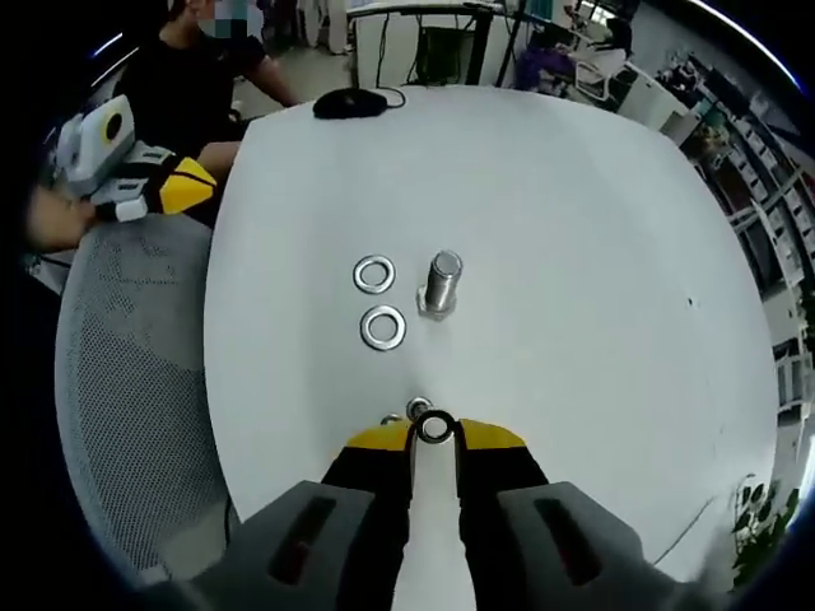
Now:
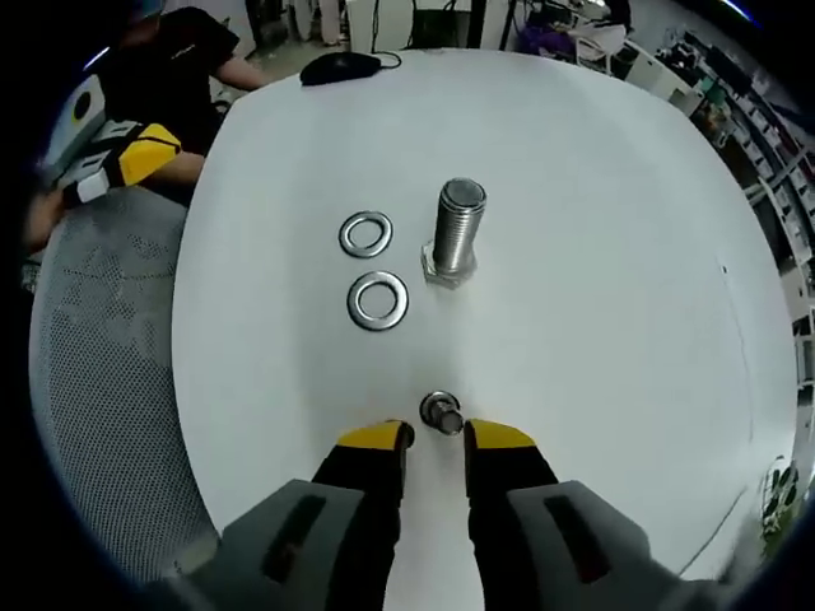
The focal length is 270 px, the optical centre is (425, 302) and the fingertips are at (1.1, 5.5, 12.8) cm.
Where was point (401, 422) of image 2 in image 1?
[409, 423]
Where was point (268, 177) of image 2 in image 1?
[287, 214]
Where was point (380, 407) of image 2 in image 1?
[378, 410]
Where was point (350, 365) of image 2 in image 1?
[360, 376]
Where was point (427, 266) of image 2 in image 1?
[420, 304]
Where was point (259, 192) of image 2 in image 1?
[280, 228]
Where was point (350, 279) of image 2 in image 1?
[362, 310]
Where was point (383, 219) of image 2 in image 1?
[388, 263]
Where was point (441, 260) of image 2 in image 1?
[431, 301]
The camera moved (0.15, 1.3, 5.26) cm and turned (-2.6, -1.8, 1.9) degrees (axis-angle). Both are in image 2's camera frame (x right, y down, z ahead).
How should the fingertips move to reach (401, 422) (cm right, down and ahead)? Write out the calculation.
Match in image 1: (409, 423)
Lens distortion: too large to triangulate
Depth by eye ≈ 10.4 cm
Right of the camera ≈ -1.0 cm
Down from the camera ≈ 5.0 cm
Offset = (right, down, depth) − fingertips = (-1.0, 5.0, 10.4) − (1.1, 5.5, 12.8) = (-2.1, -0.5, -2.4) cm
If I closed now, would that point be between the fingertips? maybe
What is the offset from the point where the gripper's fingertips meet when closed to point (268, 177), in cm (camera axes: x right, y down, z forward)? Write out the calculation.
Match in image 1: (287, 214)
Lens distortion: too large to triangulate
Depth by eye ≈ 19.1 cm
Right of the camera ≈ -14.0 cm
Down from the camera ≈ -11.2 cm
Offset = (right, down, depth) − fingertips = (-14.0, -11.2, 19.1) − (1.1, 5.5, 12.8) = (-15.1, -16.7, 6.3) cm
If I closed now, would that point be between the fingertips? no
